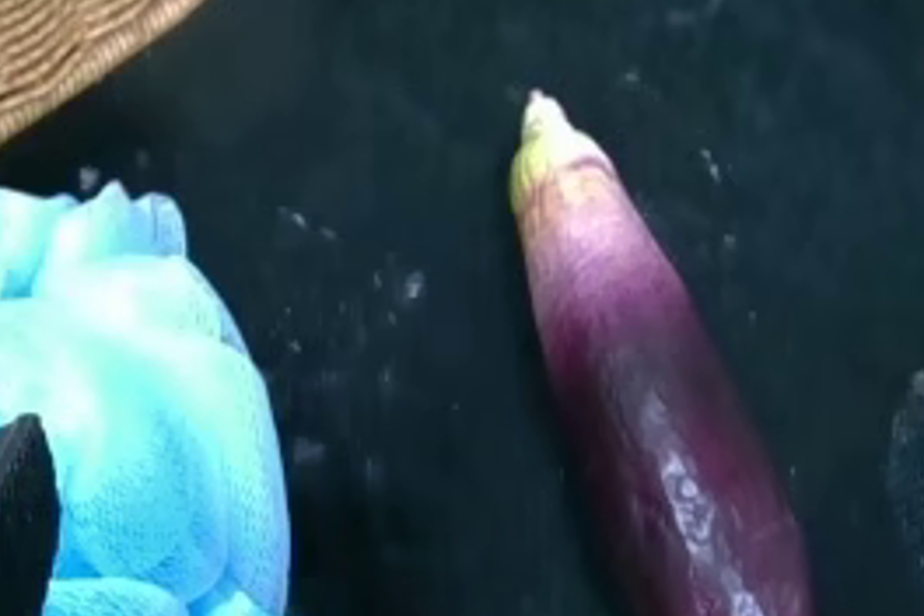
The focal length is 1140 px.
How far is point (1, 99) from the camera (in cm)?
28.7
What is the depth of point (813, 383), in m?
0.30
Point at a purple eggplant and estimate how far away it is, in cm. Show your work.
Pixel: (694, 516)
Edges: (567, 431), (721, 364)
Span in the image = sqrt((721 - 567)^2 + (431 - 364)^2) = 168 px
Actual span ≈ 3.9 cm
Depth = focal length * actual span / span in the image = 1140 * 3.9 / 168 = 26.5 cm
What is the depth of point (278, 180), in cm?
30.6
